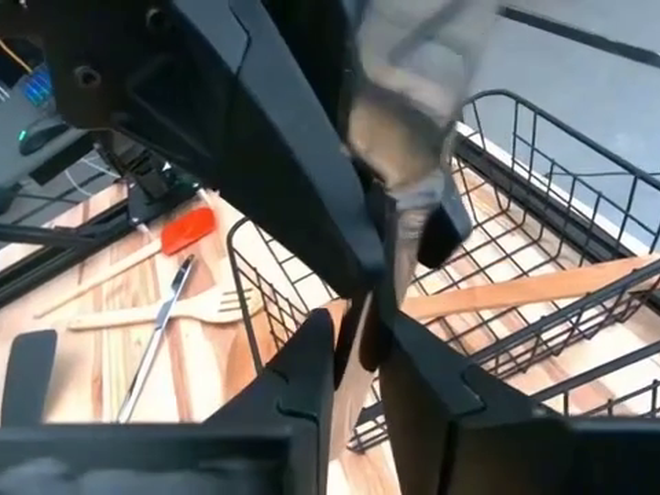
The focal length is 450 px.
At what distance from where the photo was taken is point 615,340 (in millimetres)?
346

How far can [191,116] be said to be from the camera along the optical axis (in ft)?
0.276

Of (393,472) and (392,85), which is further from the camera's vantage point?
(393,472)

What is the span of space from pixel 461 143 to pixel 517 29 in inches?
87.54

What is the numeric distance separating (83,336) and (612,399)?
1.916 feet

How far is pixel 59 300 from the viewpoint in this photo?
639 millimetres

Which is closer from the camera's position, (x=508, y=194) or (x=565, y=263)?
(x=565, y=263)

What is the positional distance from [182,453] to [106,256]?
0.720m

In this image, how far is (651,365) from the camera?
32.7cm

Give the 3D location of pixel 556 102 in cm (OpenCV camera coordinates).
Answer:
(93.7, -60.3, 185.7)

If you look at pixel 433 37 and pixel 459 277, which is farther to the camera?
pixel 459 277

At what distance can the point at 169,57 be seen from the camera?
0.088m

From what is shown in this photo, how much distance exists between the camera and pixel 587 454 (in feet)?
0.119

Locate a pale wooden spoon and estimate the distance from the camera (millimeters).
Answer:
(556, 292), 321 millimeters

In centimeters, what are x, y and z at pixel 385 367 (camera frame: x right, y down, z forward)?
(1.1, 2.5, 9.1)

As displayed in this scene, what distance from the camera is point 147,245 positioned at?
0.650 meters

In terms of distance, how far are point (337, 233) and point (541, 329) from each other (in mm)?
214

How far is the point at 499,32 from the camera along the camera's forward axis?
7.833 feet
